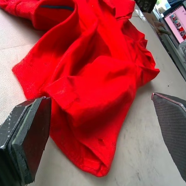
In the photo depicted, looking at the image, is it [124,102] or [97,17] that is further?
[97,17]

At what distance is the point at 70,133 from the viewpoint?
4.75 inches

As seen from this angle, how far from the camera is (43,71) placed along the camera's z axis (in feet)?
0.421

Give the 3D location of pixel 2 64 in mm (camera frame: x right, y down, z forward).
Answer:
(-70, -22, 114)

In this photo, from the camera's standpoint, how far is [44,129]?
83 mm

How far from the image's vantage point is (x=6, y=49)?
122 millimetres

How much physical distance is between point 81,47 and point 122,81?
60 mm

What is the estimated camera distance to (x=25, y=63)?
12.2cm

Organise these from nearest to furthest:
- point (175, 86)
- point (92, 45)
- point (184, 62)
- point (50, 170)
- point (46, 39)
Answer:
point (50, 170) < point (46, 39) < point (92, 45) < point (175, 86) < point (184, 62)

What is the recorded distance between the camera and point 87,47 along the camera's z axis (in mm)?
172

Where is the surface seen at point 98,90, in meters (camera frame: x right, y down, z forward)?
(0.005, -0.003, 0.145)

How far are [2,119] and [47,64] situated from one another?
0.197 ft

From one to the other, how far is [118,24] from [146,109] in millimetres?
164

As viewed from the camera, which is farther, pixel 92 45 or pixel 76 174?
pixel 92 45

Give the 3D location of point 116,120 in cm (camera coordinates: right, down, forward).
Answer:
(2.5, 3.0, 16.6)

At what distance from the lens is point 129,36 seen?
13.27 inches

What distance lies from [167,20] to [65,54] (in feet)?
4.237

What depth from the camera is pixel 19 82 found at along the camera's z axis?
0.116 meters

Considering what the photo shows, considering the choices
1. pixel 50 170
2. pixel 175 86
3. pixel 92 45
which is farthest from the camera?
pixel 175 86

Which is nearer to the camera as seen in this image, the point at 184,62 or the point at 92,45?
the point at 92,45

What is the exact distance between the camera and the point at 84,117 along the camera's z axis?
0.111 meters

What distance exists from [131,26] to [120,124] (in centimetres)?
29.5

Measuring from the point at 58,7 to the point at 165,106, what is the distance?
0.423 feet
